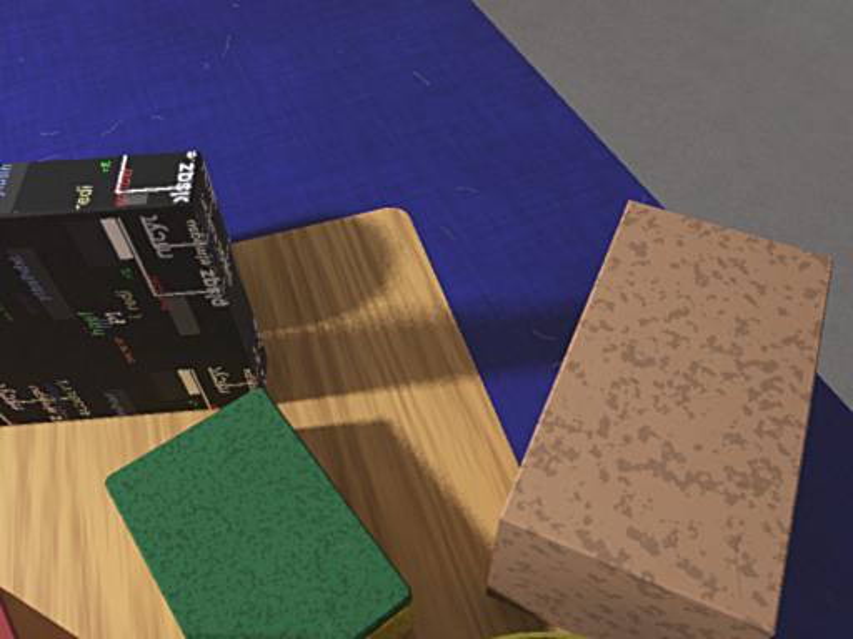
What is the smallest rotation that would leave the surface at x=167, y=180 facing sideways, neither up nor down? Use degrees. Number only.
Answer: 90
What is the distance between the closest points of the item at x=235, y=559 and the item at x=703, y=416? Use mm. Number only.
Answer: 25
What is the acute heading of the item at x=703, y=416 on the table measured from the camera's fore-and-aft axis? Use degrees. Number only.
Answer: 25
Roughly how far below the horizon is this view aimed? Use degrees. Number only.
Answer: 53
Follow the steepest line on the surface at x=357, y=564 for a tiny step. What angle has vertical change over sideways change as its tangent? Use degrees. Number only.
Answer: 0
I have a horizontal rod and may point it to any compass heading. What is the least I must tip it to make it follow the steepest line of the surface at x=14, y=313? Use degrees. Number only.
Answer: 90
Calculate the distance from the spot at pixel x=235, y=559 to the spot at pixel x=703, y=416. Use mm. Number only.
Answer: 144
